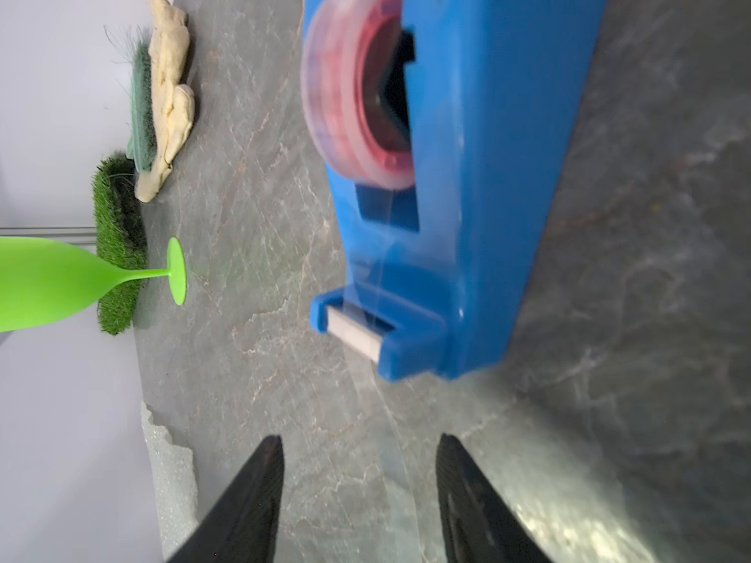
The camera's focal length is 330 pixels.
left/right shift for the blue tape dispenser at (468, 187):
right: 0.023 m
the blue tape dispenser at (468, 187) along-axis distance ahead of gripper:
0.007 m
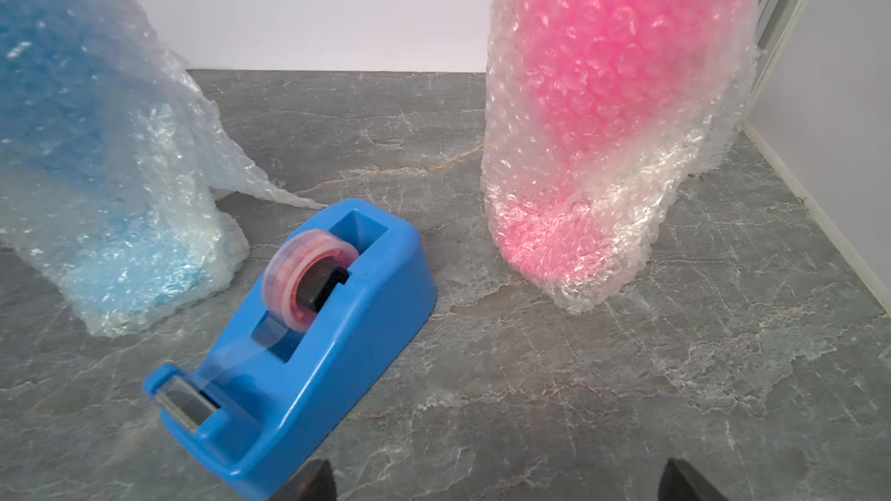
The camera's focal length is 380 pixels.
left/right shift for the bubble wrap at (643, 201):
right: 0.066 m
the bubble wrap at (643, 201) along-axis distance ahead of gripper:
0.107 m
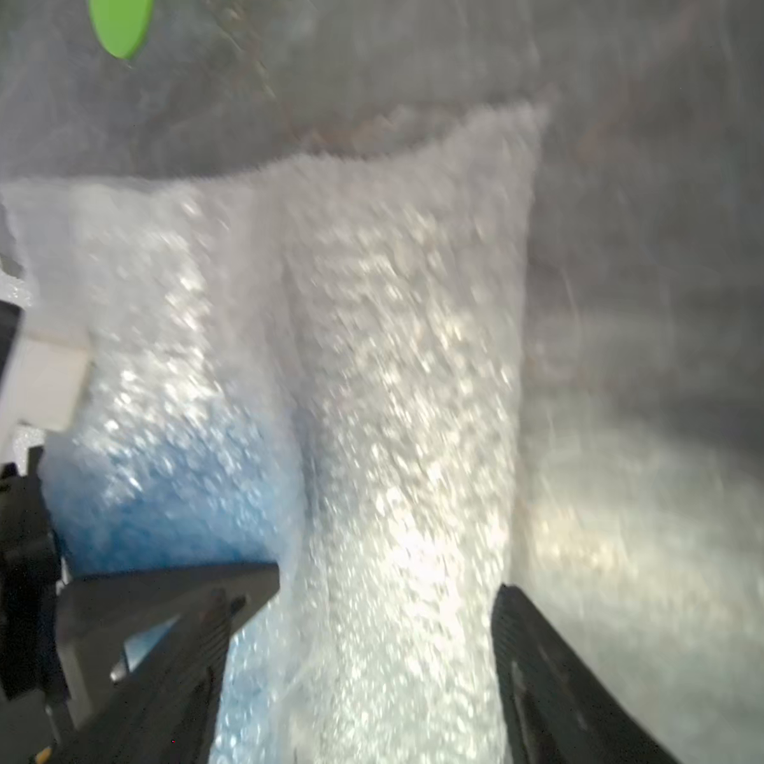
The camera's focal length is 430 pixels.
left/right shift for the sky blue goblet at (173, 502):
left: 0.066 m
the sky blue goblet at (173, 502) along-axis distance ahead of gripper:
0.053 m
